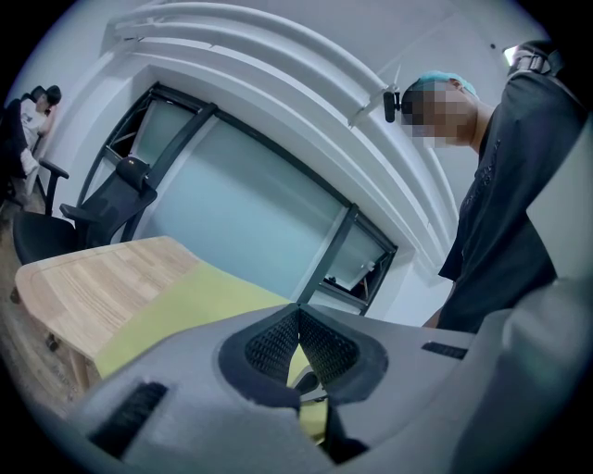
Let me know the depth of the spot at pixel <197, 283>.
46.6 cm

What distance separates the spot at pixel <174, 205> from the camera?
91.5 cm

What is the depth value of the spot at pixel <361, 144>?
86.6 cm

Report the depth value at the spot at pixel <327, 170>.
108.3 cm

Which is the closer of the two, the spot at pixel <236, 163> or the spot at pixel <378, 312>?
The spot at pixel <236, 163>

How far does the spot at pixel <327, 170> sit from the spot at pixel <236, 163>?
76.0 cm

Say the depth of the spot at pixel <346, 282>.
159.9 cm

